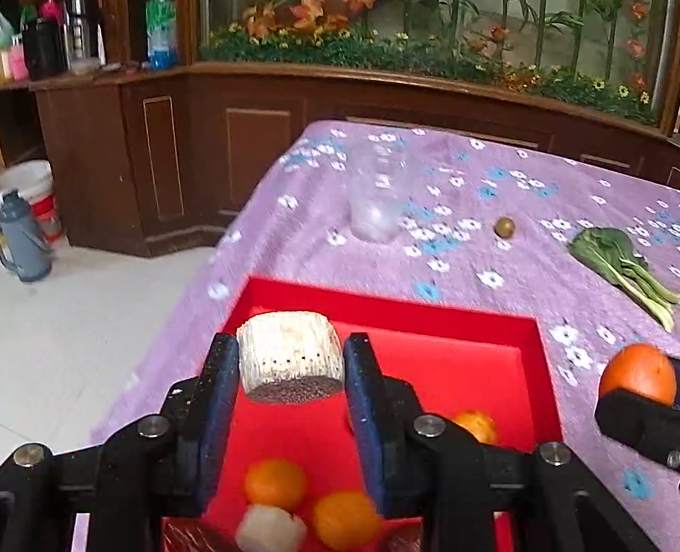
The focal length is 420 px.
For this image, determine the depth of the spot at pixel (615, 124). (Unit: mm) It's 1196 mm away.
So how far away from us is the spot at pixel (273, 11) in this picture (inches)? I'd say 46.5 in.
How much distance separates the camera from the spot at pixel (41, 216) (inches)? Estimated at 55.6 in.
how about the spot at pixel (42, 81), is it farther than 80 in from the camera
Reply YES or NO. NO
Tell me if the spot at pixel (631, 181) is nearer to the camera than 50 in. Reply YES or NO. YES
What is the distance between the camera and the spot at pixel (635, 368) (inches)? Maybe 4.8 in.
